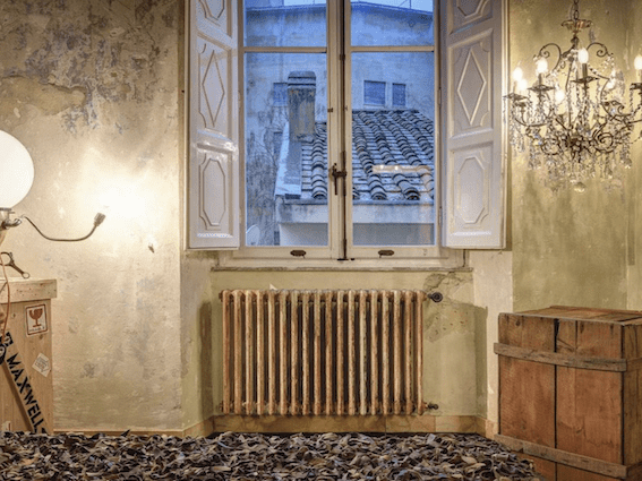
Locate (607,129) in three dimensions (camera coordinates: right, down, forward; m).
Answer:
(1.33, -0.52, 2.91)

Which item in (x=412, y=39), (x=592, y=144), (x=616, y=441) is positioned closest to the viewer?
(x=616, y=441)

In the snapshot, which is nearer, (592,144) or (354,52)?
(592,144)

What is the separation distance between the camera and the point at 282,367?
3678 millimetres

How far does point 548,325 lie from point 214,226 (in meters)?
1.95

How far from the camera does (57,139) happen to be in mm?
3482

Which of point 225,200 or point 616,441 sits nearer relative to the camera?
point 616,441

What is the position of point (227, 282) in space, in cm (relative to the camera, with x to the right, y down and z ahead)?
(-60, 27, 390)

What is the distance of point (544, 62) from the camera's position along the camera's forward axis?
266 centimetres

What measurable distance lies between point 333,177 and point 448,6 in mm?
1280

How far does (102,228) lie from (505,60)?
2488mm

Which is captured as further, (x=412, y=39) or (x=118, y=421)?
(x=412, y=39)

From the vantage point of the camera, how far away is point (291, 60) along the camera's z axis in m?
4.05

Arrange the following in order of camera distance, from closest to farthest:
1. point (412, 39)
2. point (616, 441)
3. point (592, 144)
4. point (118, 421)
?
point (616, 441) → point (592, 144) → point (118, 421) → point (412, 39)

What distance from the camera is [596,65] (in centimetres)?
349

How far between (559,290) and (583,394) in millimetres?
1211

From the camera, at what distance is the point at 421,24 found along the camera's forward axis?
4071 mm

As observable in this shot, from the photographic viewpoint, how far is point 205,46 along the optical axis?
3.59 meters

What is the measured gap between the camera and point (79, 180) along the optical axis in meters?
3.49

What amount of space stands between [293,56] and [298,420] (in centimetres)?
234

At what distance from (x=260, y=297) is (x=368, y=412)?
0.95m

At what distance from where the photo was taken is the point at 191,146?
345 cm

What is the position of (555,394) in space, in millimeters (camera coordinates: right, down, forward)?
(936, 616, 2495)
